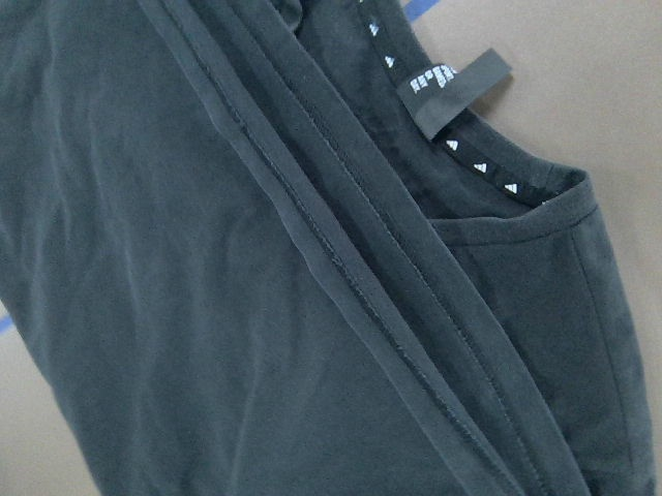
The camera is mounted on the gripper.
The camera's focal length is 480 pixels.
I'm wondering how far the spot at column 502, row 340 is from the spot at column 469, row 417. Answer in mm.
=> The segment joining the spot at column 469, row 417 and the spot at column 502, row 340 has a length of 46 millimetres.
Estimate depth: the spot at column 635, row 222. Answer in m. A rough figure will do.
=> The spot at column 635, row 222 is at a depth of 0.23 metres.
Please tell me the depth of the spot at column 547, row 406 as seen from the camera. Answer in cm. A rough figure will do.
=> Looking through the camera, the spot at column 547, row 406 is about 24 centimetres away.
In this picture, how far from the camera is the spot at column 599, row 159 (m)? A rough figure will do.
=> The range from the camera to the spot at column 599, row 159 is 0.24 metres.
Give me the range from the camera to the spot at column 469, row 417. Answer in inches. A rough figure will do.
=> From where the picture was taken, the spot at column 469, row 417 is about 10 inches away.
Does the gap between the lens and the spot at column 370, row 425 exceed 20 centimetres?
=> yes
